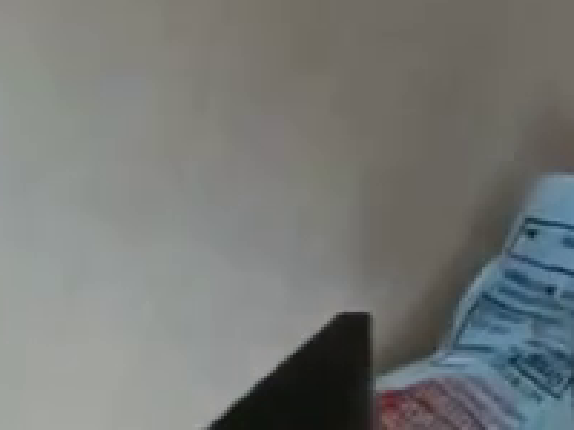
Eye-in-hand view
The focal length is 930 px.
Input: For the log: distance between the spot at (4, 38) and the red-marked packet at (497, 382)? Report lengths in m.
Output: approx. 0.067 metres
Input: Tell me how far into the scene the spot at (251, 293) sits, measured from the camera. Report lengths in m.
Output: approx. 0.114 metres
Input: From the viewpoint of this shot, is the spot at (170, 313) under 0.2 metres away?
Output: yep
